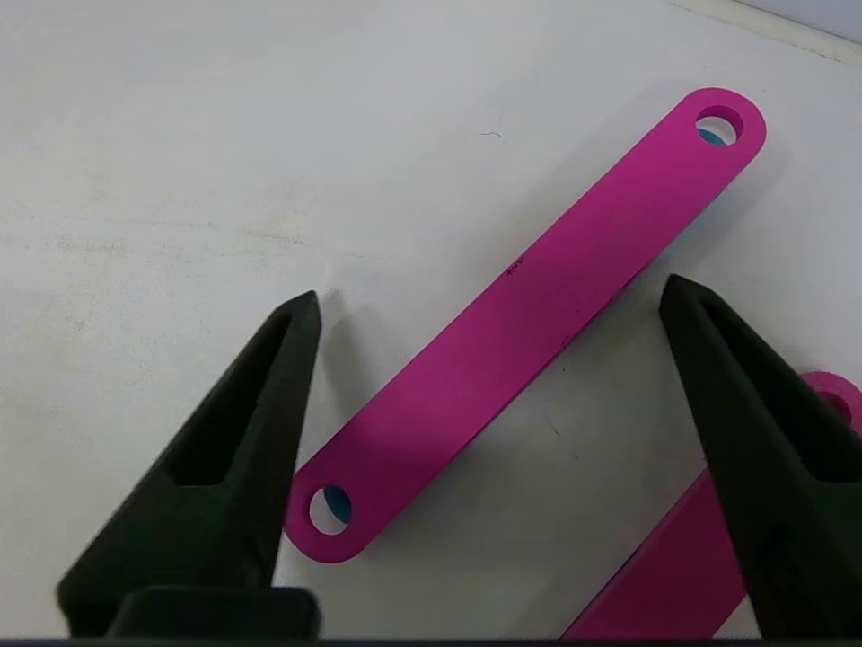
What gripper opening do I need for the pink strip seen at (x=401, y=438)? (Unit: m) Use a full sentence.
The pink strip seen at (x=401, y=438) has a width of 0.019 metres.

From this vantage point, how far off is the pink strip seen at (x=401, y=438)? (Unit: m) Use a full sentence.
Judging by eye, the pink strip seen at (x=401, y=438) is 0.113 metres from the camera.

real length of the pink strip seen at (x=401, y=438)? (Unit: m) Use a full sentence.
Physically, the pink strip seen at (x=401, y=438) is about 0.130 metres in length.

